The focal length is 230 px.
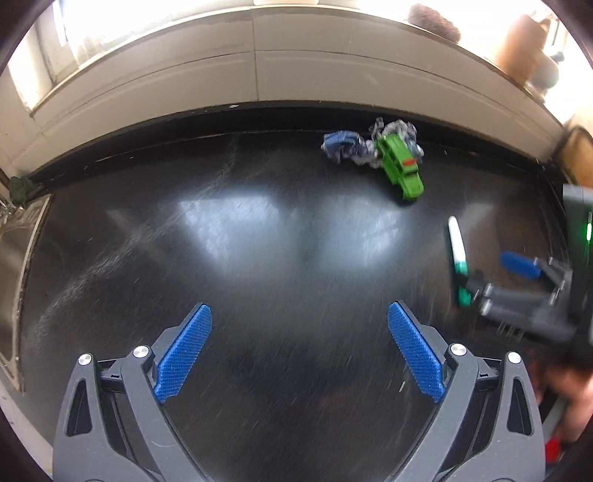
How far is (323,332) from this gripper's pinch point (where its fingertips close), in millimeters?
69

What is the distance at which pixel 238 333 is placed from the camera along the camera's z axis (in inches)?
7.00

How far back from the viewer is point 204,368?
16.2 cm

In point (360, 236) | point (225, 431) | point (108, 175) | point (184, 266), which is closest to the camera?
point (225, 431)

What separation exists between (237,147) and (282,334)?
0.235 metres

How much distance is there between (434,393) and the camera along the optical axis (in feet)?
0.182

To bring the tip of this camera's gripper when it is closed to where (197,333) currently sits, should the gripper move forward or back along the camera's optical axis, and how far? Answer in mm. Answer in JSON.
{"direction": "back", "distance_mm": 35}

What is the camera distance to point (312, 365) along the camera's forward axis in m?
0.169

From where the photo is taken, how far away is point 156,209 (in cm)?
23.0

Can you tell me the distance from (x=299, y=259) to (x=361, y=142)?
15.1 cm

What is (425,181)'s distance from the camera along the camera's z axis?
10.46 inches

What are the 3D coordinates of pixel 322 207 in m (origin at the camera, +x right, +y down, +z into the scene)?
(0.027, -0.037, 0.237)

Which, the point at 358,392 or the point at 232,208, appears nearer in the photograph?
the point at 358,392

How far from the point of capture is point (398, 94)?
0.239 meters

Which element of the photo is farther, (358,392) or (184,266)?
(184,266)

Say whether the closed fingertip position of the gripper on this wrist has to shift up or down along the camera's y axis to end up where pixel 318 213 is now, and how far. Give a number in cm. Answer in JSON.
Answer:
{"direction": "up", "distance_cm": 6.5}

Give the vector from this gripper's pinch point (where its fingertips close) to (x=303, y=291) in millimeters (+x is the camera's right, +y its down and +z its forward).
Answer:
(6, 8, 67)

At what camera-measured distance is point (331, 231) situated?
22.5cm

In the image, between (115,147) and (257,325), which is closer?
(257,325)

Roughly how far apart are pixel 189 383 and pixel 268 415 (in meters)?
0.072

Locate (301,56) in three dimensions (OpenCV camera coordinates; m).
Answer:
(0.005, -0.217, 0.200)

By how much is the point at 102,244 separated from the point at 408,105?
0.450 m

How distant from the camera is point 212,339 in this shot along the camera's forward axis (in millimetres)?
174

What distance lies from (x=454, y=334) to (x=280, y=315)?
0.179 m

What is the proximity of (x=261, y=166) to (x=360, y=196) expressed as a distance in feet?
0.399

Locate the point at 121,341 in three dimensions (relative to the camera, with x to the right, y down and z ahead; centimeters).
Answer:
(-17.6, 9.9, 16.1)

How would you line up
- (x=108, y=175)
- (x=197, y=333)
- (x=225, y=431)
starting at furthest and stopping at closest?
(x=108, y=175) > (x=225, y=431) > (x=197, y=333)
